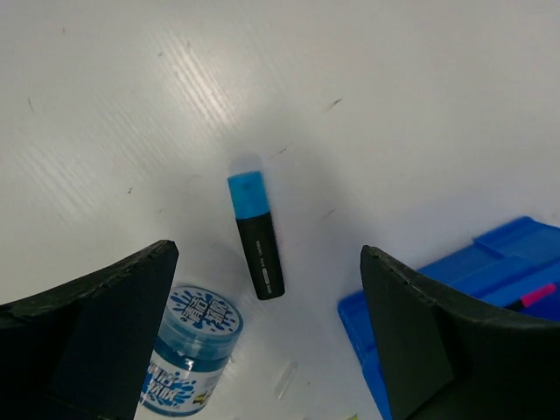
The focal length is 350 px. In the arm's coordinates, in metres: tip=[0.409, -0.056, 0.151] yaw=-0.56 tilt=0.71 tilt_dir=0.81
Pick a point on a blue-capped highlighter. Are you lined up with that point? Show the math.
Blue-capped highlighter: at (255, 237)
Going straight down, the gripper lands at: (248, 206)
Gap right in the picture ≈ 0.005 m
Gap up in the picture ≈ -0.025 m
Picture right, in the arm's axes = (cos(yaw), sin(yaw)) = (cos(-0.56), sin(-0.56)) = (0.847, -0.531)
Picture up, in the arm's axes = (-sin(yaw), cos(yaw)) = (0.531, 0.847)
Move = gap right × picture right + gap up × picture up = 0.005 × (0.847, -0.531) + (-0.025) × (0.531, 0.847) = (-0.009, -0.024) m
Goal = tip + move = (0.409, -0.056) + (-0.009, -0.024) = (0.400, -0.080) m
Distance to move = √((-0.009)² + (-0.024)²) = 0.026 m
Lined up (within 0.02 m)? 0.026 ≥ 0.02, so no
